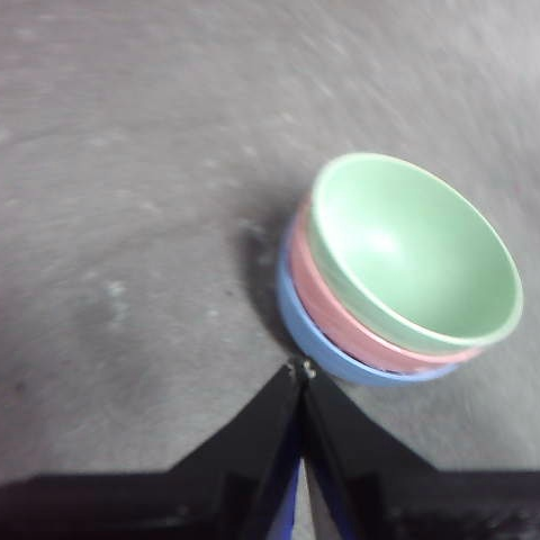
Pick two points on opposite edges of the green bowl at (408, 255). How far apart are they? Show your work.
Real size: about 14.5 cm
Edge pixels: (322, 169), (494, 341)
Apparent size = sqrt((494 - 322)^2 + (341 - 169)^2) = 243 px
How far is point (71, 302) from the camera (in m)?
0.34
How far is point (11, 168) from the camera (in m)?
0.39
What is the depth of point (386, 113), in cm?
58.9
